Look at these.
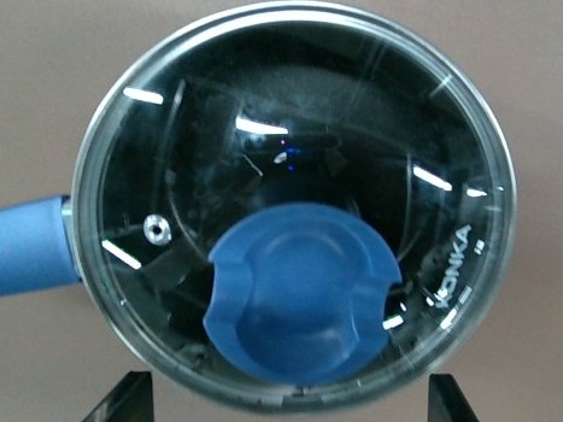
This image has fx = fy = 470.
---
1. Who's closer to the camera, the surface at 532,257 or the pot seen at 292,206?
The pot seen at 292,206
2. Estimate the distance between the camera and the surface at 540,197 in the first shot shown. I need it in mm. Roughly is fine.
267 mm
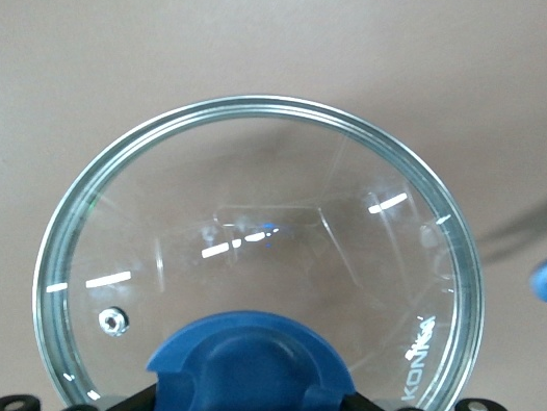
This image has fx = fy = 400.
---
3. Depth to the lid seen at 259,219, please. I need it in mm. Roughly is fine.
322 mm
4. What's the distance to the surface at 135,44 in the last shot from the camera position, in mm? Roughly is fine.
306 mm
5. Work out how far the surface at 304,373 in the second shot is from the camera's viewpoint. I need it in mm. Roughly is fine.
127 mm
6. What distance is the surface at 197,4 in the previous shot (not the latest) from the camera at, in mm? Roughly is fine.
237 mm
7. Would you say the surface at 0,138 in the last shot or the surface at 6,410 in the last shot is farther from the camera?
The surface at 0,138 in the last shot
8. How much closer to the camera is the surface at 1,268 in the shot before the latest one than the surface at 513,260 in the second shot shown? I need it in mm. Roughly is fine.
152 mm
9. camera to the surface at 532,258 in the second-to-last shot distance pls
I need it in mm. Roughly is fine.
279 mm
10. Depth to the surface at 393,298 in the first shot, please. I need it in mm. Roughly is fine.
187 mm
